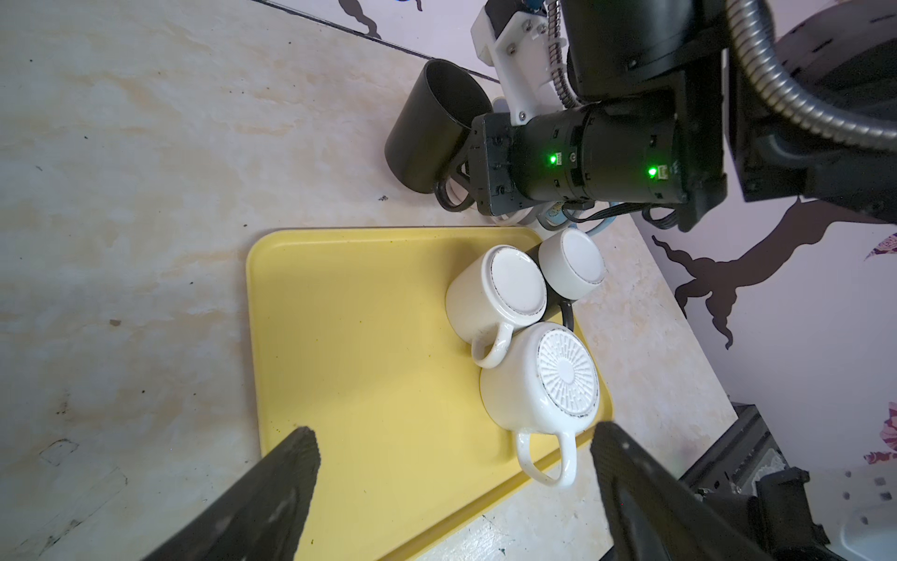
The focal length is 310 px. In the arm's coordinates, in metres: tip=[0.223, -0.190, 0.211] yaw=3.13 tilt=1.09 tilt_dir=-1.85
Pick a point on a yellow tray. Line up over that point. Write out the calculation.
Yellow tray: at (369, 372)
Spot straight below the gripper: (334, 468)
Error right in the image ≈ 0.017 m
Error up in the image ≈ 0.070 m
Image right, in the arm's axes = (cos(yaw), sin(yaw)) = (cos(3.13), sin(3.13)) = (-1.000, 0.012)
Image up, in the arm's axes = (-sin(yaw), cos(yaw)) = (-0.012, -1.000)
Move = error right · image right + error up · image up = 0.017 · (-1.000, 0.012) + 0.070 · (-0.012, -1.000) = (-0.018, -0.070) m
New position = tip + move = (0.223, -0.190) + (-0.018, -0.070) = (0.205, -0.260) m
Distance to move = √((-0.018)² + (-0.070)²) = 0.072 m
Lined up to begin with (within 0.02 m)? 0.072 ≥ 0.02, so no
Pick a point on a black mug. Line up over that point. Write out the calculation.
Black mug: at (422, 172)
Spot straight below the gripper: (334, 468)
Error right in the image ≈ 0.029 m
Error up in the image ≈ 0.245 m
Image right, in the arm's axes = (cos(yaw), sin(yaw)) = (cos(3.13), sin(3.13)) = (-1.000, 0.012)
Image up, in the arm's axes = (-sin(yaw), cos(yaw)) = (-0.012, -1.000)
Move = error right · image right + error up · image up = 0.029 · (-1.000, 0.012) + 0.245 · (-0.012, -1.000) = (-0.032, -0.245) m
New position = tip + move = (0.223, -0.190) + (-0.032, -0.245) = (0.191, -0.435) m
Distance to move = √((-0.032)² + (-0.245)²) = 0.247 m
Lined up to begin with (within 0.02 m)? 0.247 ≥ 0.02, so no
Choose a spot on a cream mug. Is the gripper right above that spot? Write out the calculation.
Cream mug: at (540, 390)
Spot straight below the gripper: (334, 468)
Error right in the image ≈ 0.142 m
Error up in the image ≈ 0.051 m
Image right, in the arm's axes = (cos(yaw), sin(yaw)) = (cos(3.13), sin(3.13)) = (-1.000, 0.012)
Image up, in the arm's axes = (-sin(yaw), cos(yaw)) = (-0.012, -1.000)
Move = error right · image right + error up · image up = 0.142 · (-1.000, 0.012) + 0.051 · (-0.012, -1.000) = (-0.143, -0.049) m
New position = tip + move = (0.223, -0.190) + (-0.143, -0.049) = (0.080, -0.239) m
Distance to move = √((-0.143)² + (-0.049)²) = 0.151 m
Lined up (within 0.02 m)? 0.151 ≥ 0.02, so no
